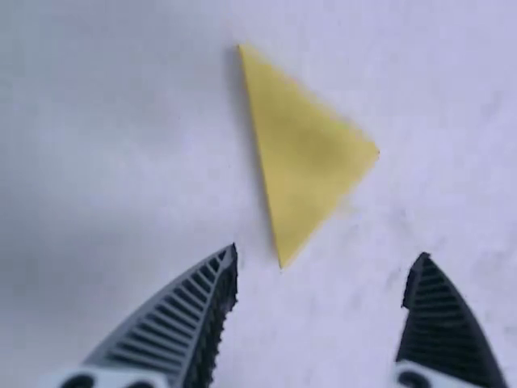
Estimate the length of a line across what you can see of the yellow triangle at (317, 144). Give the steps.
Real span ≈ 4.8 cm
Edge pixels: (257, 156), (367, 135)
Apparent span = √((367 - 257)² + (156 - 135)²) = 112 px
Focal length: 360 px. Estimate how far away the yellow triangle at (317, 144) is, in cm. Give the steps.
Depth = focal length · real span / apparent span = 360 · 4.8 / 112 = 15.4 cm
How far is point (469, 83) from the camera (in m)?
0.148
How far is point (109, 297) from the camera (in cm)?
19.1
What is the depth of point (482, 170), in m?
0.161
